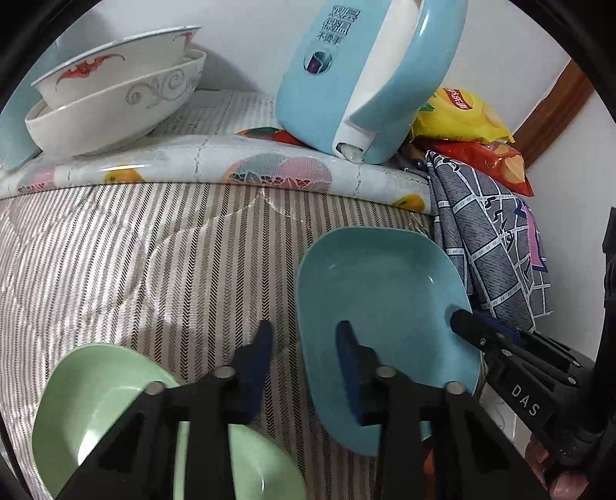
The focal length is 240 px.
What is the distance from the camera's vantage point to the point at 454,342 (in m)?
0.150

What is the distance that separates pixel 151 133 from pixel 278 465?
0.899 feet

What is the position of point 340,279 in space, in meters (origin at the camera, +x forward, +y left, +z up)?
(0.150, -0.024, -0.008)

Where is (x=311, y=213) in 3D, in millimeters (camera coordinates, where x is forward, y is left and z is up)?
(180, -6, 41)

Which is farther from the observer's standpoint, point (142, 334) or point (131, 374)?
point (142, 334)

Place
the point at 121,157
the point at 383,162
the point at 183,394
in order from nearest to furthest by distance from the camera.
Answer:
the point at 183,394, the point at 121,157, the point at 383,162

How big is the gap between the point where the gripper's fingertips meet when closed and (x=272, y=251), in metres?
0.056

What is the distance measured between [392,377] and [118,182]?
0.214 metres

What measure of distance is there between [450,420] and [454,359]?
0.122 metres

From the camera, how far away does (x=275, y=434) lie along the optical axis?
0.109 meters

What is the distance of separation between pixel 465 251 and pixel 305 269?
148 mm

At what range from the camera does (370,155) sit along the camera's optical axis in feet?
0.645

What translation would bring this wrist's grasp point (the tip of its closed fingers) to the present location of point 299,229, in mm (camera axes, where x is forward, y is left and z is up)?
(40, 3, 62)

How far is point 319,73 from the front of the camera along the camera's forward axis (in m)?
0.144

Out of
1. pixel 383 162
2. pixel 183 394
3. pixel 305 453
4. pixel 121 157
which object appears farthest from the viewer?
pixel 383 162

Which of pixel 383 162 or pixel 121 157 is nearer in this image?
pixel 121 157

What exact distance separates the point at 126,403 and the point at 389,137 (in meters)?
0.277

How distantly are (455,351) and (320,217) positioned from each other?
5.92 inches

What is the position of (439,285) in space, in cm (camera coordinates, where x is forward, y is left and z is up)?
(16.8, -10.9, -1.5)

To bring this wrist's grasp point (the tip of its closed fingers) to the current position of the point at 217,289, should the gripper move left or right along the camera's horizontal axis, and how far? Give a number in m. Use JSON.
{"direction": "left", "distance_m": 0.052}

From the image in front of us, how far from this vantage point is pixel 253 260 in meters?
0.151

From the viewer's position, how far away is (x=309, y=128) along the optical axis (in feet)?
0.611

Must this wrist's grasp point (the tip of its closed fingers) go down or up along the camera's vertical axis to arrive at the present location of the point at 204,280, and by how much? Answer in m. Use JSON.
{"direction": "up", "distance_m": 0.026}

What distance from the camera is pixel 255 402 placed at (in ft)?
0.234

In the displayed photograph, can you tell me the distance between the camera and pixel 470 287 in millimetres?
179

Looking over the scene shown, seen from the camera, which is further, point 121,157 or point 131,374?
point 121,157

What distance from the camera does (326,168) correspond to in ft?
0.551
